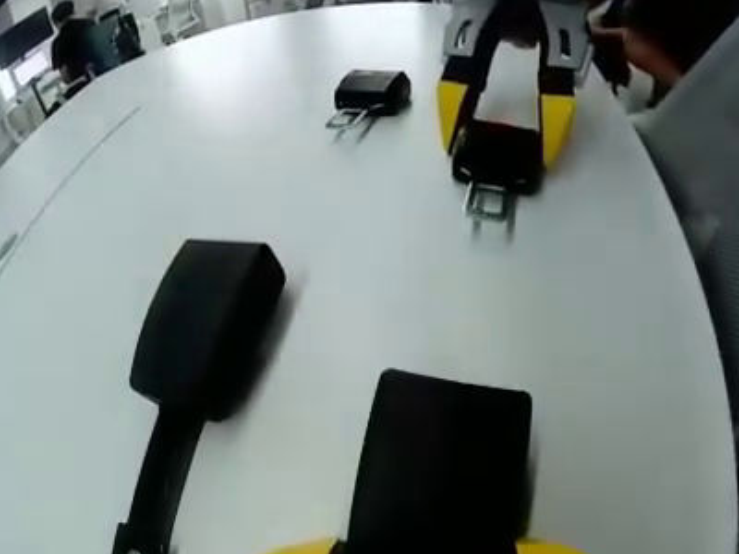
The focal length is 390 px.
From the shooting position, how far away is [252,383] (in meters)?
0.155

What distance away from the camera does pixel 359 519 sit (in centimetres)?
9.0

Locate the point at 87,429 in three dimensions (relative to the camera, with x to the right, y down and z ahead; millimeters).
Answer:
(-145, 66, 149)

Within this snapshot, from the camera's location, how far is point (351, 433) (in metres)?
0.137

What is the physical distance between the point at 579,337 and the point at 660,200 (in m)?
0.141

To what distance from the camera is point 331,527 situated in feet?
0.379

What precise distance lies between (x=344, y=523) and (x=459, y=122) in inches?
8.98

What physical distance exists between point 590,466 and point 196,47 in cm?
81.6

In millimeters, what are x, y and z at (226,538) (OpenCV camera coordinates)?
(-57, 93, 115)

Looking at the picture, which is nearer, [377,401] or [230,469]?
[377,401]

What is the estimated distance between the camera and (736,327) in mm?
144

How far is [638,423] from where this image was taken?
123mm

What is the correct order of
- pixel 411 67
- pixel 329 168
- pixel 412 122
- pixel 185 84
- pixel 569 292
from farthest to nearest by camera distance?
pixel 185 84, pixel 411 67, pixel 412 122, pixel 329 168, pixel 569 292

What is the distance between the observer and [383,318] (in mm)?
168

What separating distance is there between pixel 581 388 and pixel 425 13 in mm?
615

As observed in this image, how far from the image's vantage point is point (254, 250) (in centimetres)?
16.0

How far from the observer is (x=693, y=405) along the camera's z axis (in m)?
0.123

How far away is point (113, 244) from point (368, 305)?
19.3cm

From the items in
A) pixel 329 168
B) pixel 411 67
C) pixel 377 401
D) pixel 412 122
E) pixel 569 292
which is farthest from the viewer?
pixel 411 67

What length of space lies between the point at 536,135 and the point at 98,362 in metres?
0.281

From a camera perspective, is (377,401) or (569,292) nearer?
(377,401)

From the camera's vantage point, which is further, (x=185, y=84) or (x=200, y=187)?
(x=185, y=84)

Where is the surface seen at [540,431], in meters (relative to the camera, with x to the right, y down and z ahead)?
(0.064, 0.057, 0.128)
